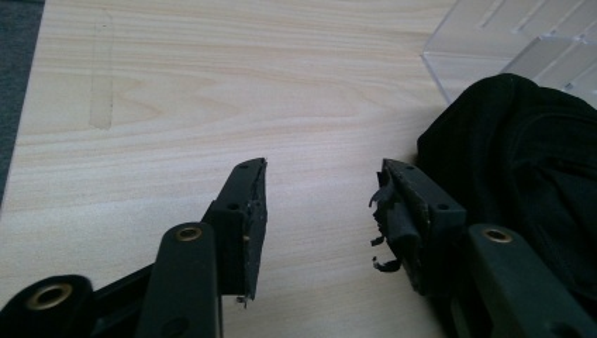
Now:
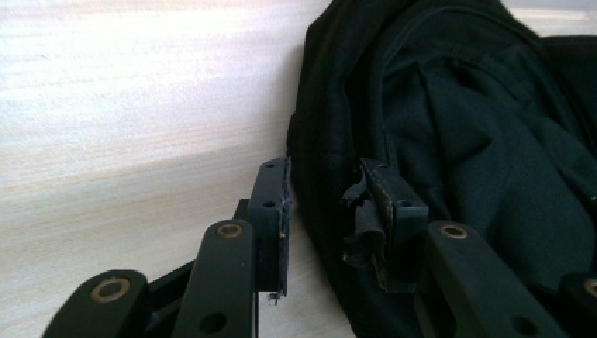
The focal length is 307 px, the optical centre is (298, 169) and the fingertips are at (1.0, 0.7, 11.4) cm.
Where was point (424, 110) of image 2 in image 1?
[559, 204]
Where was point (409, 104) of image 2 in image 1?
[540, 199]
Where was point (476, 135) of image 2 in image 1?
out of view
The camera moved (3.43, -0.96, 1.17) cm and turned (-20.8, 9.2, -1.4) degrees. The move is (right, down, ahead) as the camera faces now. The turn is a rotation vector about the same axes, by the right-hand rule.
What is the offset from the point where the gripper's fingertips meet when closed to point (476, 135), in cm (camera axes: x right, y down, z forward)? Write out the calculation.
Match in image 1: out of view, so can't triangulate
Depth ≈ 13.4 cm
Right of the camera = (x − centre x) × depth / focal length = (476 − 298) × 13.4 / 307 = 7.8 cm
Down from the camera = (y − centre y) × depth / focal length = (135 − 169) × 13.4 / 307 = -1.5 cm
Offset = (right, down, depth) − fingertips = (7.8, -1.5, 13.4) − (1.0, 0.7, 11.4) = (6.8, -2.2, 2.0) cm
Between the fingers? no
